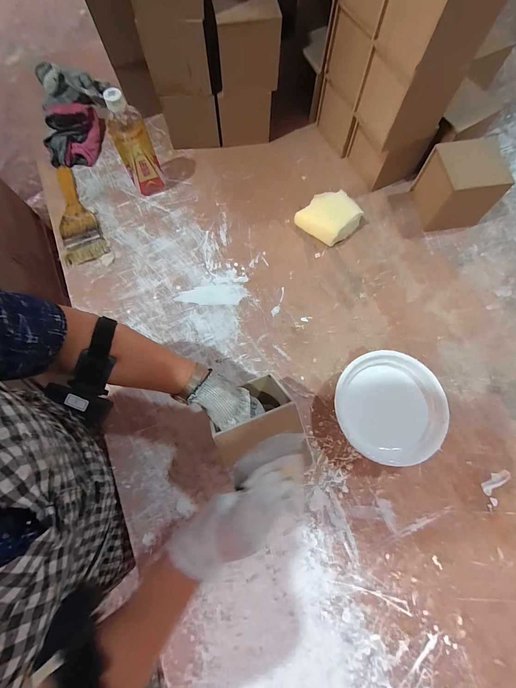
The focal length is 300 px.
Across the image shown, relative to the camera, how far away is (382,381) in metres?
0.478

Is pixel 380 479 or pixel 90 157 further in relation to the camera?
pixel 90 157

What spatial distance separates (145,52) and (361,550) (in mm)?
916

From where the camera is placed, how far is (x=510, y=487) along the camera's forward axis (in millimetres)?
479

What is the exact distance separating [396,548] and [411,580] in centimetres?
4.4

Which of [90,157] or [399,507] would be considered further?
[90,157]

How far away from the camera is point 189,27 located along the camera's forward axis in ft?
1.590

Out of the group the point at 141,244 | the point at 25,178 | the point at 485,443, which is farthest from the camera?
the point at 25,178

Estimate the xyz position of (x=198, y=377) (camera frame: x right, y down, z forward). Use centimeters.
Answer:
(-7.7, 4.3, 38.3)

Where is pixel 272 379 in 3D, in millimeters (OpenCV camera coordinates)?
(22, 56, 463)

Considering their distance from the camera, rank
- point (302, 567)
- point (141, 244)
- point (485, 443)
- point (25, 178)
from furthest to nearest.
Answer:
point (25, 178) > point (141, 244) > point (485, 443) > point (302, 567)

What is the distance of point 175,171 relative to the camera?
0.673 metres

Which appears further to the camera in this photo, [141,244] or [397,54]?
[141,244]

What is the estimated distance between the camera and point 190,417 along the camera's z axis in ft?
1.666

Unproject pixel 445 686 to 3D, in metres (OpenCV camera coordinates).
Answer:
(0.255, 0.468, 0.405)

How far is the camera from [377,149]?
1.805ft

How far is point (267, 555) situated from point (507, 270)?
2.252 feet

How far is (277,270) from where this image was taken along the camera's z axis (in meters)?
0.594

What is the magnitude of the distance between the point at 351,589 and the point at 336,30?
918 mm

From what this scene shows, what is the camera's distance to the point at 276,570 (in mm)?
447

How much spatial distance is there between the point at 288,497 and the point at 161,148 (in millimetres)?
769

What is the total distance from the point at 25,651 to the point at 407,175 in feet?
2.872

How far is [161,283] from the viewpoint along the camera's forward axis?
58.6 centimetres
